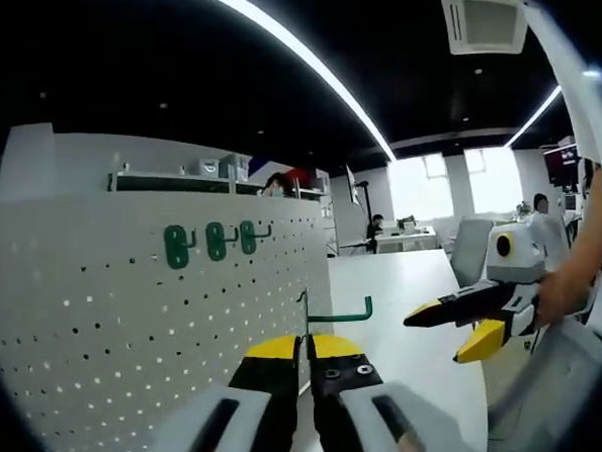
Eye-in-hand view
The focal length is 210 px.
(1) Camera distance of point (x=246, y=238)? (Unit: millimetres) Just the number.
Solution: 277
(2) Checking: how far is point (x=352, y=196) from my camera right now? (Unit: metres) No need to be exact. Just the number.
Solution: 2.06
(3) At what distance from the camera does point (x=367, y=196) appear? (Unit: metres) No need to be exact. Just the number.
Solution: 2.20
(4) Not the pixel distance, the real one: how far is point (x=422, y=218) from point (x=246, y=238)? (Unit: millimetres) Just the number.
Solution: 5564
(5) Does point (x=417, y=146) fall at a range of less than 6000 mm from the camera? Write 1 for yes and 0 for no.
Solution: 1
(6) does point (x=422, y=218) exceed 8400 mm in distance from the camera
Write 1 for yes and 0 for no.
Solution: 0
